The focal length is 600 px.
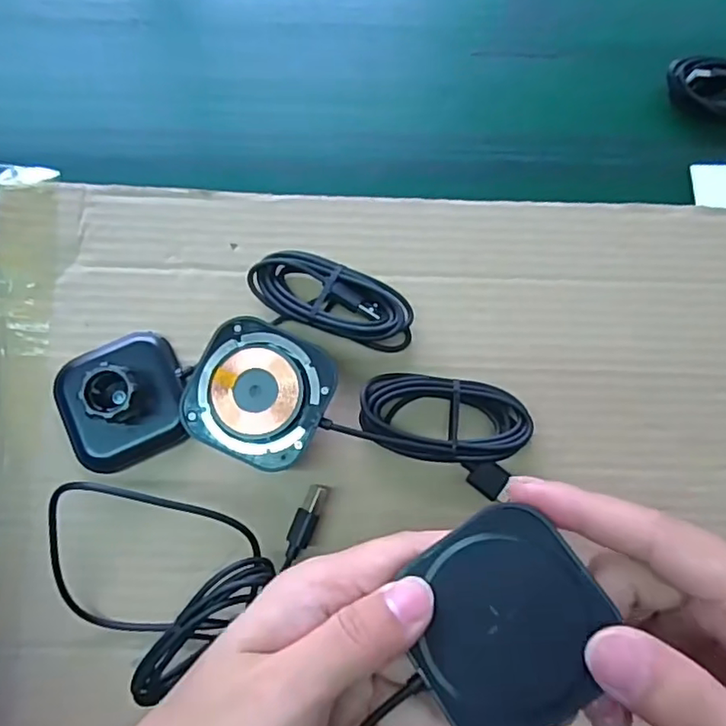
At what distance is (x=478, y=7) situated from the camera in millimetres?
382

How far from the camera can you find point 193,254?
12.40 inches

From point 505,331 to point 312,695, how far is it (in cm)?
19.9

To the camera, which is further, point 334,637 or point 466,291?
point 466,291

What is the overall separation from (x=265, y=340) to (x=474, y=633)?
0.152m

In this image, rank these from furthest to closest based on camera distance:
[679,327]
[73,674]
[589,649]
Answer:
[679,327], [73,674], [589,649]

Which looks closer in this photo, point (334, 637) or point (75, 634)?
point (334, 637)

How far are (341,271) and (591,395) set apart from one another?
13.8 centimetres

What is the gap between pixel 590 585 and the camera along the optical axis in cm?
18.0

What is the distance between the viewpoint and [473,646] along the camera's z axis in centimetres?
18.2

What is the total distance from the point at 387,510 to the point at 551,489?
4.31 inches

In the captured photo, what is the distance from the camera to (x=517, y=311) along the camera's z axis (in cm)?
30.7

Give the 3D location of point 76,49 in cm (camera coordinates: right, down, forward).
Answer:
(-17.7, -19.4, 37.3)

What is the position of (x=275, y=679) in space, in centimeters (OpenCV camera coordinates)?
(-2.3, 8.5, 16.0)

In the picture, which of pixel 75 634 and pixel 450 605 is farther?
pixel 75 634

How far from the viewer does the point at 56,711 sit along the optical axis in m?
0.260

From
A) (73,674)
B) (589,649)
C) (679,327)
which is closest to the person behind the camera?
(589,649)

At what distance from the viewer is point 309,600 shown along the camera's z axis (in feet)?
0.597

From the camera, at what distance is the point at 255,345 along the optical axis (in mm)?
275

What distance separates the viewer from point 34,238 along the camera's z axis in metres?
0.310

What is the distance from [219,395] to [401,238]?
0.419ft

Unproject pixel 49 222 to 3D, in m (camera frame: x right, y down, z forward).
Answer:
(-0.163, -0.073, 0.313)

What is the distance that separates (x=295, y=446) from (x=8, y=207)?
0.650 feet
